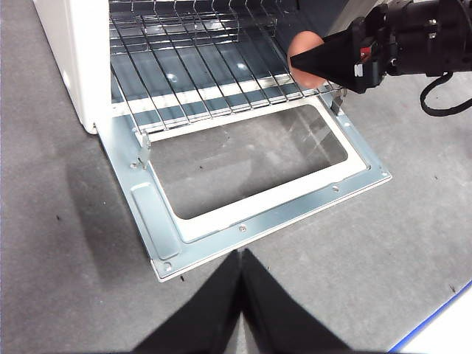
the egg at (305,42) depth from viewpoint: 355mm
gripper aim correction toward the egg at (305,42): Right 67mm, up 80mm
